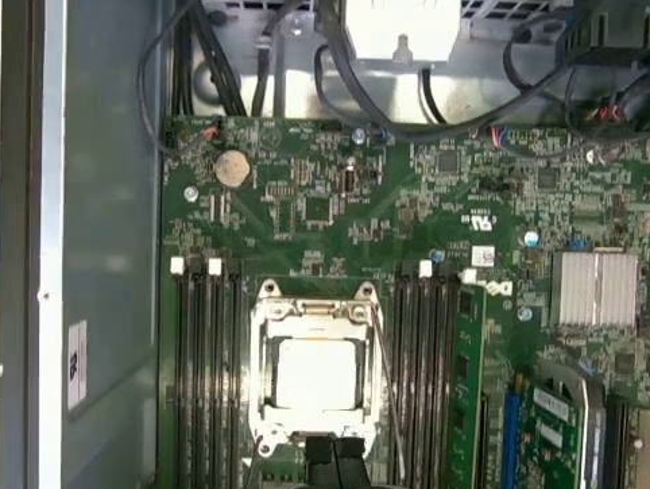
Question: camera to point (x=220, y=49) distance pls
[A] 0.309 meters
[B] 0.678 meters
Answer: A

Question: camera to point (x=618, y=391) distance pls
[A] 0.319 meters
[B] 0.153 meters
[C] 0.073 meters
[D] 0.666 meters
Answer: A

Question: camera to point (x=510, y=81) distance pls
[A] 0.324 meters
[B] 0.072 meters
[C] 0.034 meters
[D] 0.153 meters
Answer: A

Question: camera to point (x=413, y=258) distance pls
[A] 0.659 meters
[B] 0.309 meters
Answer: B

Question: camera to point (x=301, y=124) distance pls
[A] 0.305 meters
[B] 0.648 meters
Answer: A

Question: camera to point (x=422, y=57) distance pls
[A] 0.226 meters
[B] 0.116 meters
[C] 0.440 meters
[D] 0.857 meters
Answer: A

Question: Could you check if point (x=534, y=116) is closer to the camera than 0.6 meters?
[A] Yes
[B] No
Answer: A

